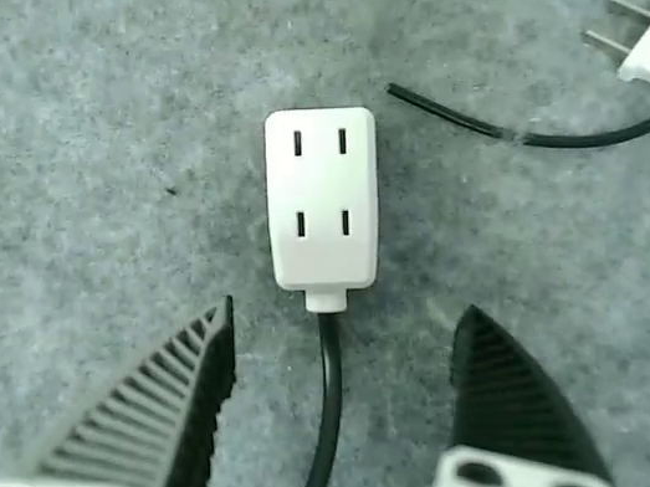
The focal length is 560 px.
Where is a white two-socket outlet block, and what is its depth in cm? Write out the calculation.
Position in the image: (321, 149)
Edges: (319, 110), (327, 312)
Span in pixels = sqrt((327 - 319)^2 + (312 - 110)^2) = 202 px
Real span: about 5.6 cm
Depth = focal length * real span / span in pixels = 560 * 5.6 / 202 = 15.5 cm
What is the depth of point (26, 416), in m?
0.17
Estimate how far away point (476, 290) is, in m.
0.17
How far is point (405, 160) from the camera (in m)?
0.17
